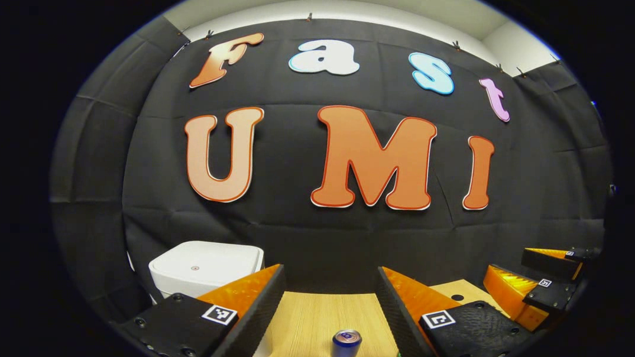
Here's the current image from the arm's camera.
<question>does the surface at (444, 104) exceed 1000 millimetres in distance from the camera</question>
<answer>No</answer>
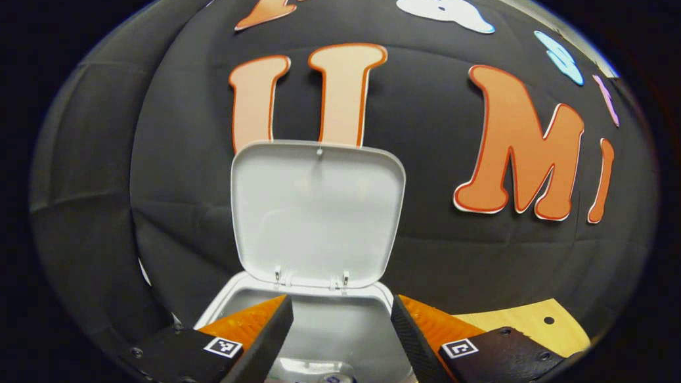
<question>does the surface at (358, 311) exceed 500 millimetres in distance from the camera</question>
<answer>No</answer>
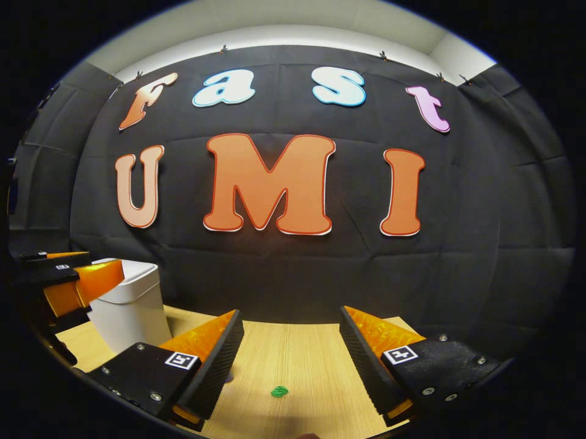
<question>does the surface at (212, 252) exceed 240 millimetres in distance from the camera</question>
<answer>Yes</answer>
